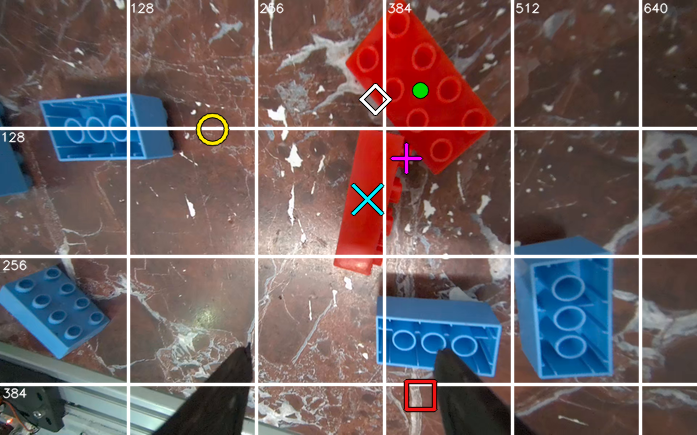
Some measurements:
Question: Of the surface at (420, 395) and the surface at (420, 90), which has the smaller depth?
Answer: In this photo, of the surface at (420, 395) and the surface at (420, 90), the one closer to the camera is the surface at (420, 90).

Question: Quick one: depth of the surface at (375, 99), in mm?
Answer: The camera is separated from the surface at (375, 99) by 112 mm.

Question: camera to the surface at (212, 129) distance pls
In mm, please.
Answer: In this image, the depth of the surface at (212, 129) is roughly 150 mm.

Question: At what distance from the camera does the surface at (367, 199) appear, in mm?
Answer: Looking through the camera, the surface at (367, 199) is about 112 mm away.

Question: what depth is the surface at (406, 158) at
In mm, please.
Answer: The range from the camera to the surface at (406, 158) is 108 mm.

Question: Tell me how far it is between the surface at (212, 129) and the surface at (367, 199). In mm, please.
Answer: The Euclidean distance from the surface at (212, 129) to the surface at (367, 199) measures 107 mm.

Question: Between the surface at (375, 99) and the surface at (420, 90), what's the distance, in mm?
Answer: As the crow flies, the surface at (375, 99) to the surface at (420, 90) is 20 mm.

